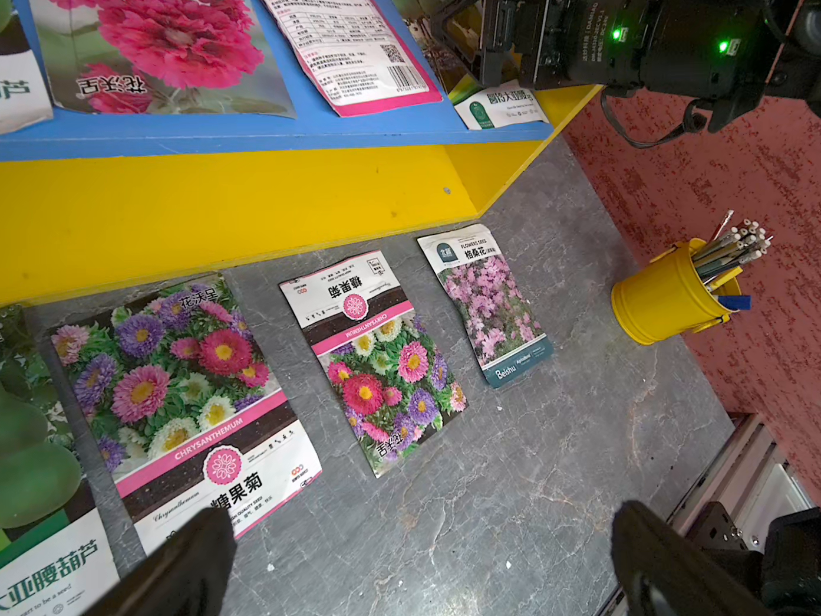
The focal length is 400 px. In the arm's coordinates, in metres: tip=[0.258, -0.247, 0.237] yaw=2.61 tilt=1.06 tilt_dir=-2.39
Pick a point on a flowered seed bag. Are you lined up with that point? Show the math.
Flowered seed bag: at (510, 341)
Where the gripper would land if lowered straight down: (270, 534)
Offset right in the image ≈ 0.218 m
Offset up in the image ≈ 0.172 m
Image right, in the arm's axes = (cos(yaw), sin(yaw)) = (cos(2.61), sin(2.61)) = (-0.862, 0.507)
Image up, in the arm's axes = (-sin(yaw), cos(yaw)) = (-0.507, -0.862)
Move = offset right * image right + offset up * image up = 0.218 * (-0.862, 0.507) + 0.172 * (-0.507, -0.862) = (-0.275, -0.038) m
Target = tip + move = (0.258, -0.247) + (-0.275, -0.038) = (-0.017, -0.285) m
Length of the move = sqrt((-0.275)^2 + (-0.038)^2) = 0.278 m
Lined up (within 0.02 m)? 0.278 >= 0.02, so no
